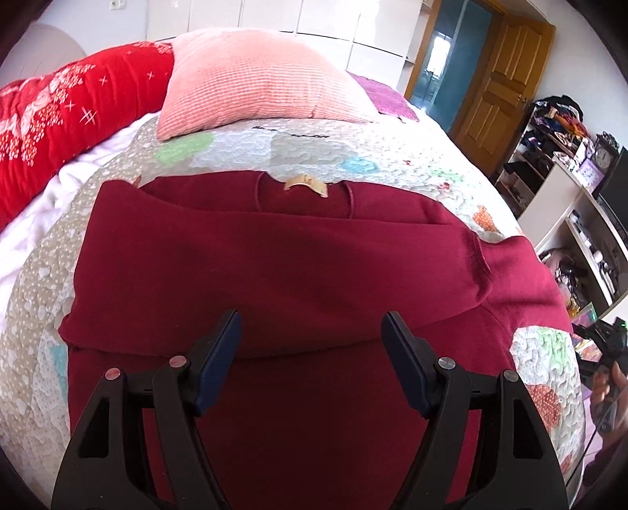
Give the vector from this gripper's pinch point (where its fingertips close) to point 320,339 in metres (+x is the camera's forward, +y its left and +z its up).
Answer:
(0.016, -0.007, -0.018)

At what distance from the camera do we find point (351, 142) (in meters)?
0.363

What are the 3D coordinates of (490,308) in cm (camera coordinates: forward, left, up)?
(17.5, -16.7, -4.9)

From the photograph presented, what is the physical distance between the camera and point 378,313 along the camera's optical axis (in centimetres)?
16.5

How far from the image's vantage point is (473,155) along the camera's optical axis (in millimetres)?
2094

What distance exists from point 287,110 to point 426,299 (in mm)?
376

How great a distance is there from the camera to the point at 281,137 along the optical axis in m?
0.329

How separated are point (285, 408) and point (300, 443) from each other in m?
0.023

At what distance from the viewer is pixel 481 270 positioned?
0.662 ft

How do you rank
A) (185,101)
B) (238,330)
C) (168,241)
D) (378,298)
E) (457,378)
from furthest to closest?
1. (185,101)
2. (378,298)
3. (168,241)
4. (238,330)
5. (457,378)

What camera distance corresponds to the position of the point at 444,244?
0.711 feet

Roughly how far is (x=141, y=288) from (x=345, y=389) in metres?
0.143

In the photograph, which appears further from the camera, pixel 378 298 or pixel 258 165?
pixel 258 165

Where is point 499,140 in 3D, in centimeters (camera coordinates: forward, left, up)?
(167.0, -191.7, 117.2)

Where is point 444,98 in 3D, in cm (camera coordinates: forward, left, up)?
(228.1, -175.4, 205.9)

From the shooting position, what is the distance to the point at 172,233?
0.516 feet

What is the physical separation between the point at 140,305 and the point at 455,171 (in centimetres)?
48.9

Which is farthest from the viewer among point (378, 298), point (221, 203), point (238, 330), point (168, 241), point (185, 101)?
point (185, 101)

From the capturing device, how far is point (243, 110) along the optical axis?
1.084 ft

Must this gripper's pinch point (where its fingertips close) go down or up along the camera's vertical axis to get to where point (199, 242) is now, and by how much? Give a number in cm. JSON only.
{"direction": "up", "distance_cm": 4.5}

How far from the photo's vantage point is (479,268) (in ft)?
0.666

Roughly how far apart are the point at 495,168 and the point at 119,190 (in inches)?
107.01

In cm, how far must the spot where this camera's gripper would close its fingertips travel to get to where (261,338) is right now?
3.4

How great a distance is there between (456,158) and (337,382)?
0.518 meters

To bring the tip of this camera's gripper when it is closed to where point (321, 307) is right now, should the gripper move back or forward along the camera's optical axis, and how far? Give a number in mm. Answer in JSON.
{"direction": "forward", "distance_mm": 31}

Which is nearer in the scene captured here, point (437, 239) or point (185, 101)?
point (437, 239)
